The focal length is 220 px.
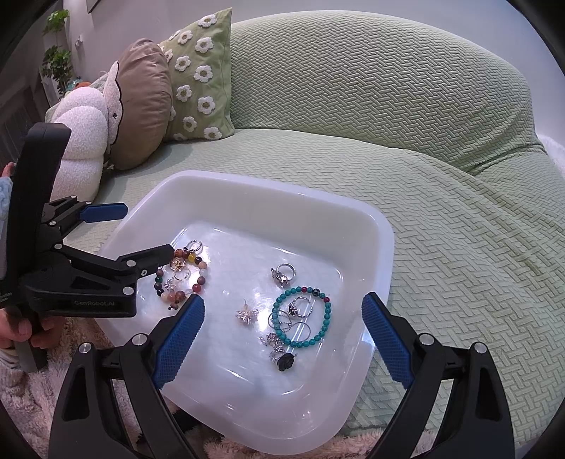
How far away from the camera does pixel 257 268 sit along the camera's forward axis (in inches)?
9.20

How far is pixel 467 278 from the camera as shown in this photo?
0.613ft

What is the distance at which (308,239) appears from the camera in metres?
0.246

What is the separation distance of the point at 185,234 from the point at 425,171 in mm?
409

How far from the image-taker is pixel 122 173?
1.462 feet

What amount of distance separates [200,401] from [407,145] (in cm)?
55.9

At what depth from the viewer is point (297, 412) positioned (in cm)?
13.7

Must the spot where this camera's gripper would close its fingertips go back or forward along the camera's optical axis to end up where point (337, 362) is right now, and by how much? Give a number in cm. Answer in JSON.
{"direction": "forward", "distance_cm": 2.6}

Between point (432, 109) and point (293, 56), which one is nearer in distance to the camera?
point (432, 109)

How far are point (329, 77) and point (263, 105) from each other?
181 millimetres

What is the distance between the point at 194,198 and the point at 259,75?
0.397 m

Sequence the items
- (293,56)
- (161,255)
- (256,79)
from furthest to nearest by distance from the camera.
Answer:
(256,79) > (293,56) > (161,255)

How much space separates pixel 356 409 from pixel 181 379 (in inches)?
6.12

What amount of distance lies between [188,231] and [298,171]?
19.6 cm

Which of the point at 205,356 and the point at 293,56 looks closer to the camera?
the point at 205,356

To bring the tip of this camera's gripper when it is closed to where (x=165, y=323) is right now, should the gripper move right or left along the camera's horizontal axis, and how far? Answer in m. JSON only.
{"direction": "left", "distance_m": 0.051}

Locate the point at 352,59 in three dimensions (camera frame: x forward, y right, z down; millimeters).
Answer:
(352, 153, -387)

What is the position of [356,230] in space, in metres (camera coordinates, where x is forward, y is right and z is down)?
(0.217, 0.075, -0.006)

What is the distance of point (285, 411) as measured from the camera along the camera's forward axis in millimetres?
138

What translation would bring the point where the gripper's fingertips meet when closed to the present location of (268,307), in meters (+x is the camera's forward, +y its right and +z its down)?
(0.075, -0.015, 0.031)

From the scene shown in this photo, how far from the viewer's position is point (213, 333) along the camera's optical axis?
0.188 m

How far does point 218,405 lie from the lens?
143 millimetres

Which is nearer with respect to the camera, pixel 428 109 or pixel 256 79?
pixel 428 109

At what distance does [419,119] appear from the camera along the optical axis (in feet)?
1.187

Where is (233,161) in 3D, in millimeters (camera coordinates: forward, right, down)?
(399, -93, -143)

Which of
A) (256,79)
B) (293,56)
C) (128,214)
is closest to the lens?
(128,214)

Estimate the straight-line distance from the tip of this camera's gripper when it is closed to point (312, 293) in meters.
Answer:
0.084
